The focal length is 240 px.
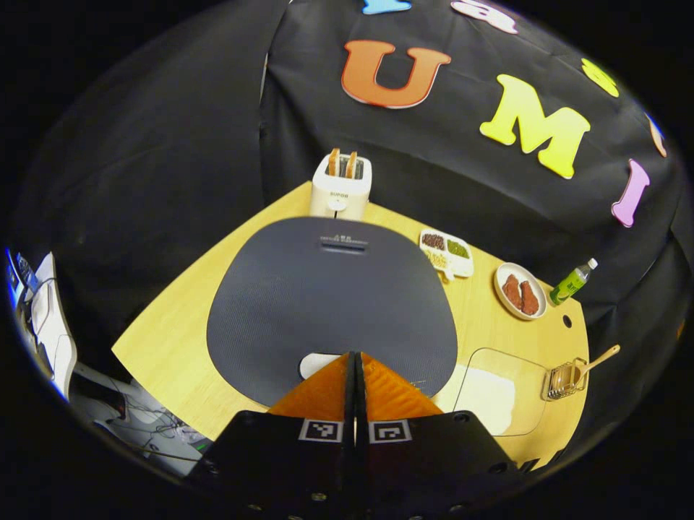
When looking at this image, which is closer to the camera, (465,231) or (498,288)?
(498,288)

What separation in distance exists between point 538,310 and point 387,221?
1.643 feet

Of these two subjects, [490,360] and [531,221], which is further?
[531,221]

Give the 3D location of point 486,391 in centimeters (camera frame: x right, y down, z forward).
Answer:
(24.4, 26.6, 29.2)

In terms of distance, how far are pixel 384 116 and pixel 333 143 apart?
177mm

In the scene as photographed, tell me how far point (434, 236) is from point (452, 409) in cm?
47.3

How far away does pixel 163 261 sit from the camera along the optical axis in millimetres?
651

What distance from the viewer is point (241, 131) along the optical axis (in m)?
0.592

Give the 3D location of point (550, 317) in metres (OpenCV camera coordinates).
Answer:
(0.568, 0.182, 0.440)

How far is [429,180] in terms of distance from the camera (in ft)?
1.934

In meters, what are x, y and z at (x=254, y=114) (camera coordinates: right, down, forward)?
(-0.312, -0.543, 0.572)

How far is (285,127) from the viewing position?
0.634m

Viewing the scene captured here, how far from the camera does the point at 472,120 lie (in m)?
0.430

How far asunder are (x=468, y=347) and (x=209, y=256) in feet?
1.841

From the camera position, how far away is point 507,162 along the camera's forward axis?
46.7 centimetres

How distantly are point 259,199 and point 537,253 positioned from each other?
41.69 inches

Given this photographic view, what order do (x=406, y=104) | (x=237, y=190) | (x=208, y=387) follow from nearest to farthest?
(x=208, y=387)
(x=406, y=104)
(x=237, y=190)

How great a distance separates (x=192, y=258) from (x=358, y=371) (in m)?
0.895

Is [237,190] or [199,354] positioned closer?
[199,354]

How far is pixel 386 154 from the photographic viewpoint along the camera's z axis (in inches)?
22.89

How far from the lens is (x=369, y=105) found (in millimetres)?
497

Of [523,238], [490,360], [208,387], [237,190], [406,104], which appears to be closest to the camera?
[208,387]

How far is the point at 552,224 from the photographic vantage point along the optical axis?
1.653ft
